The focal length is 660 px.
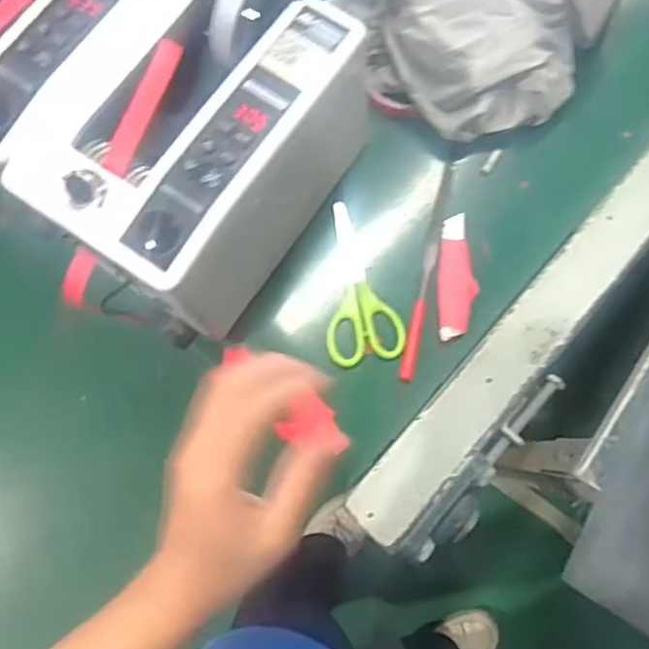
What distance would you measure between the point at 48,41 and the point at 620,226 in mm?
431

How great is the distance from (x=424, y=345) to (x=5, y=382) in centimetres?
111.5

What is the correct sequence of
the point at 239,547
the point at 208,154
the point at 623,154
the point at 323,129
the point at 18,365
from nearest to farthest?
1. the point at 239,547
2. the point at 208,154
3. the point at 323,129
4. the point at 623,154
5. the point at 18,365

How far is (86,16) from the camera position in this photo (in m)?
0.409

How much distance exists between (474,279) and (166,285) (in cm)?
24.4

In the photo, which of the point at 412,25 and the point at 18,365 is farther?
the point at 18,365

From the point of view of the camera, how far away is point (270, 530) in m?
0.303

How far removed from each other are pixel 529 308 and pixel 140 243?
29.0 cm

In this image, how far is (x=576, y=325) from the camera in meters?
0.496

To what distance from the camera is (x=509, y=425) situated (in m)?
0.497

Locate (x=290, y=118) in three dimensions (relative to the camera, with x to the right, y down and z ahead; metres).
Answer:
(-0.020, -0.126, 0.392)

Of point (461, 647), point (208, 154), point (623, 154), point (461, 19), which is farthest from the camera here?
point (461, 647)

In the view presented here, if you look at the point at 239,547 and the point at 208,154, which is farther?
the point at 208,154

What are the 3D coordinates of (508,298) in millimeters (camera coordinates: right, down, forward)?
(144, -21, 505)

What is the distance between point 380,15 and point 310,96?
0.551 feet

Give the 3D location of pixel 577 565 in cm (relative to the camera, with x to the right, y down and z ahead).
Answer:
(17.2, 16.1, 45.2)

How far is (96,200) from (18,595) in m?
1.073

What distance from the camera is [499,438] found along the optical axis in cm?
50.0

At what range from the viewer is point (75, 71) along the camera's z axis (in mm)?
402

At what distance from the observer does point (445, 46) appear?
1.588 feet

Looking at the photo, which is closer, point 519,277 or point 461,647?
point 519,277

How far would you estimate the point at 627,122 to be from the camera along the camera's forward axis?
534 millimetres

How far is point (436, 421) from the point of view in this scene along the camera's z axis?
49.1 cm
